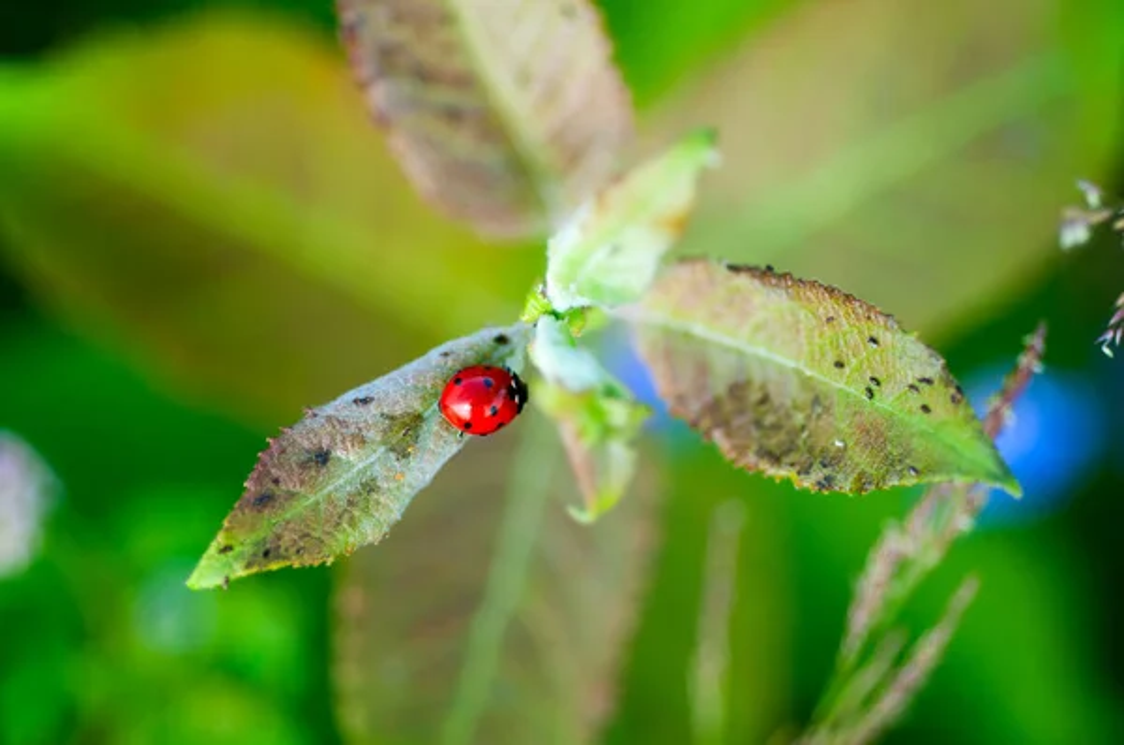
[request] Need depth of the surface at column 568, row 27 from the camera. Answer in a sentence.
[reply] From where the picture was taken, the surface at column 568, row 27 is about 0.163 m away.
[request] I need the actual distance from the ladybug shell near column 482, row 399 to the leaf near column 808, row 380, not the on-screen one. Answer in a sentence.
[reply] Measured in 3D, the distance from the ladybug shell near column 482, row 399 to the leaf near column 808, row 380 is 0.026 m.
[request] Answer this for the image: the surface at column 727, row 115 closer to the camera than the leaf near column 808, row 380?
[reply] Nope.
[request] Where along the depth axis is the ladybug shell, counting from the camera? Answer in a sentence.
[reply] The camera is separated from the ladybug shell by 0.145 m.
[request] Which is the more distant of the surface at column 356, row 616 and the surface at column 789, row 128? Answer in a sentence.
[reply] Between the surface at column 356, row 616 and the surface at column 789, row 128, the object deeper in the scene is the surface at column 789, row 128.
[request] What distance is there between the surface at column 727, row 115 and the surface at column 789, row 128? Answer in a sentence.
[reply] The 3D distance between the surface at column 727, row 115 and the surface at column 789, row 128 comes to 0.008 m.
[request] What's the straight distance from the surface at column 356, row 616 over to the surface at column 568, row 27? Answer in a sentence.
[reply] distance from the surface at column 356, row 616 to the surface at column 568, row 27 is roughly 0.064 m
